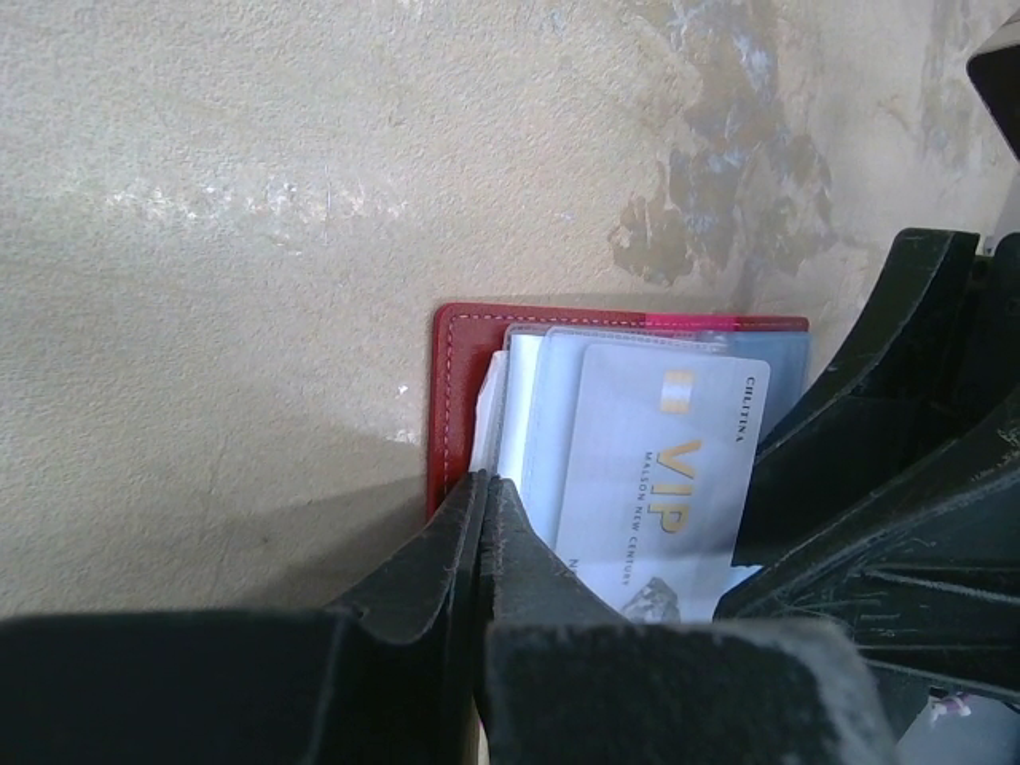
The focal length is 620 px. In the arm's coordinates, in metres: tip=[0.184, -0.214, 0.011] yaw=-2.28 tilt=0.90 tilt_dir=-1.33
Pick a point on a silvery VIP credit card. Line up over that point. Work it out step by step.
Silvery VIP credit card: pixel (666, 421)
Where the gripper would land: (472, 484)
Gap right in the image ≈ 0.044 m
Gap up in the image ≈ 0.014 m
Image right, in the arm's axes = (cos(yaw), sin(yaw)) = (cos(-2.28), sin(-2.28)) = (-0.651, -0.759)
Image up, in the arm's axes = (-sin(yaw), cos(yaw)) = (0.759, -0.651)
Move = gap right × image right + gap up × image up = 0.044 × (-0.651, -0.759) + 0.014 × (0.759, -0.651) = (-0.018, -0.043) m
Goal = tip + move = (0.184, -0.214) + (-0.018, -0.043) = (0.166, -0.257) m
Distance to move = √((-0.018)² + (-0.043)²) = 0.047 m
Lined up before moving (within 0.02 m)? 0.047 ≥ 0.02, so no
